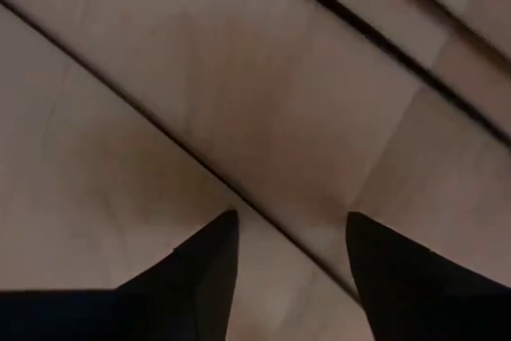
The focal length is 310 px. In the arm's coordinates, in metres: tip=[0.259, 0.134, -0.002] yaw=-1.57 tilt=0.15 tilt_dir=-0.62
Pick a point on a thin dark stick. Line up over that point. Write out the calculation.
Thin dark stick: pixel (222, 179)
Spot straight below the gripper: (288, 218)
Error right in the picture ≈ -0.023 m
Error up in the picture ≈ 0.016 m
Picture right, in the arm's axes = (cos(yaw), sin(yaw)) = (cos(-1.57), sin(-1.57)) = (0.001, -1.000)
Picture up, in the arm's axes = (-sin(yaw), cos(yaw)) = (1.000, 0.001)
Move = error right × picture right + error up × picture up = -0.023 × (0.001, -1.000) + 0.016 × (1.000, 0.001) = (0.016, 0.023) m
New position = tip + move = (0.259, 0.134) + (0.016, 0.023) = (0.275, 0.157) m
Length of the move = √(0.016² + 0.023²) = 0.028 m
Lined up before moving (within 0.02 m)? 0.028 ≥ 0.02, so no
